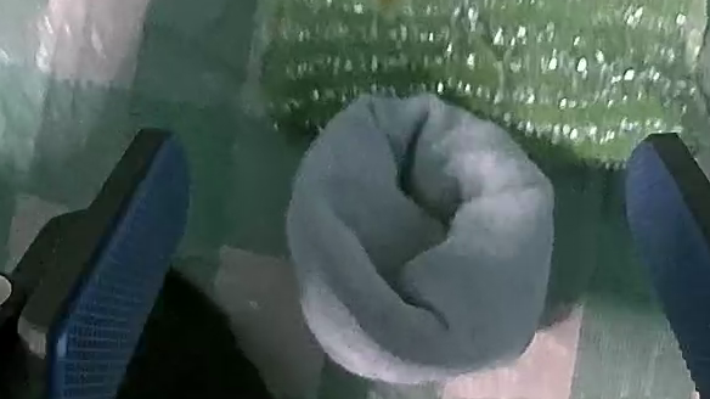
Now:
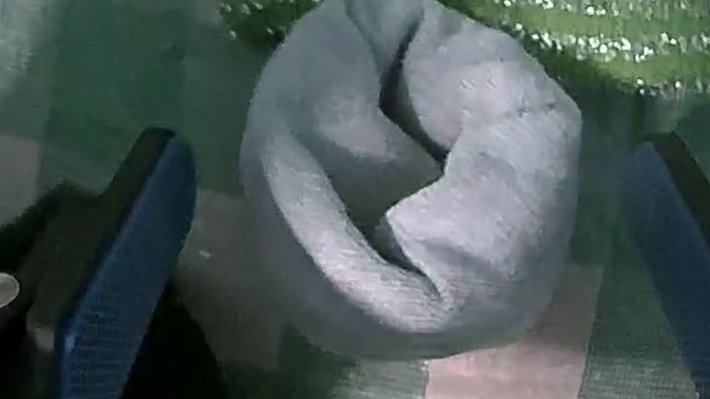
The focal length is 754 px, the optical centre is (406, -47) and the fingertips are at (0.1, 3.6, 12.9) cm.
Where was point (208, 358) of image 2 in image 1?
[264, 394]
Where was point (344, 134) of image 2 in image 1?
[370, 208]
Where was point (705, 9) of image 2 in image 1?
[659, 96]
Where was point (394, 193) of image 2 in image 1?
[410, 252]
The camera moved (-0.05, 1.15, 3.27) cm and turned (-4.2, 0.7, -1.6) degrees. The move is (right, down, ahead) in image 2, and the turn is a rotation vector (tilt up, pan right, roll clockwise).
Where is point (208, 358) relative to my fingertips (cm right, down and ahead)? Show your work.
Match in image 1: (264, 394)
Lens distortion: too large to triangulate
Estimated depth ≈ 11.8 cm
Right of the camera ≈ -3.6 cm
Down from the camera ≈ 7.3 cm
From the fingertips = (right, down, depth) − fingertips = (-3.6, 7.3, 11.8) − (0.1, 3.6, 12.9) = (-3.7, 3.7, -1.1) cm
Between the fingers? no
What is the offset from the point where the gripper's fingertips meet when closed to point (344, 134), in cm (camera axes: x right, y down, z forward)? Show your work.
Match in image 1: (370, 208)
Lens distortion: too large to triangulate
Estimated depth ≈ 11.0 cm
Right of the camera = (x − centre x) × depth / focal length = (344 − 406) × 11.0 / 754 = -0.9 cm
Down from the camera = (y − centre y) × depth / focal length = (134 − (-47)) × 11.0 / 754 = 2.6 cm
From the fingertips = (right, down, depth) − fingertips = (-0.9, 2.6, 11.0) − (0.1, 3.6, 12.9) = (-1.0, -1.0, -1.9) cm
Between the fingers? maybe
